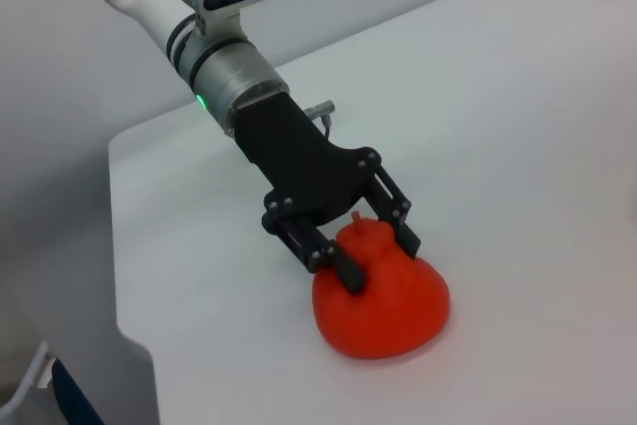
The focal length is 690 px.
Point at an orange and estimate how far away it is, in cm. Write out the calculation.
Position in the image: (389, 304)
Opposite edges: (329, 343), (411, 258)
Size in the image = √((411 − 329)² + (343 − 258)²) = 118 px
Real size ≈ 7.4 cm
Depth = focal length × real size ÷ size in the image = 690 × 7.4 ÷ 118 = 43.3 cm
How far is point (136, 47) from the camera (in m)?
0.840
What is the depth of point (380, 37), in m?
0.880
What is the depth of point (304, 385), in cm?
42.9
